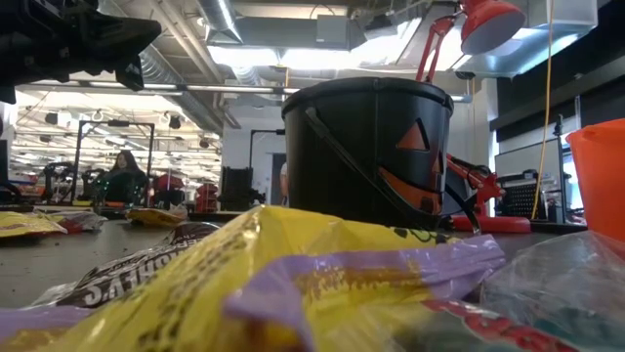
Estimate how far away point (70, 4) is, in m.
0.378
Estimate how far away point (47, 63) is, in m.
0.368
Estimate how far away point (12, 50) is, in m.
0.358
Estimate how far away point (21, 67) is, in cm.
36.8
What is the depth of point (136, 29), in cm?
37.1
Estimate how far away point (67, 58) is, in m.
0.359
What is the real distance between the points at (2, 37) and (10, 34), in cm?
0.9
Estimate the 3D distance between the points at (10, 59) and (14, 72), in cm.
1.7
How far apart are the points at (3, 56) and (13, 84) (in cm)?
4.3
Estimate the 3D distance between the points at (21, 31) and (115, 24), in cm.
10.3
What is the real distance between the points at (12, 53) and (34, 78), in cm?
3.4
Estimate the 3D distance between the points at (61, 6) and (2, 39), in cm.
7.7
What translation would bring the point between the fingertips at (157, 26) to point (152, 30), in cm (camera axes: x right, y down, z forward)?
-0.3, 0.7, -0.6
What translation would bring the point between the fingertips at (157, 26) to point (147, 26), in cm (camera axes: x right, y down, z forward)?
-0.8, 0.3, -0.7
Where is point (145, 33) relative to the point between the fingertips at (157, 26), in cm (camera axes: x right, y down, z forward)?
-1.1, 1.2, -0.8
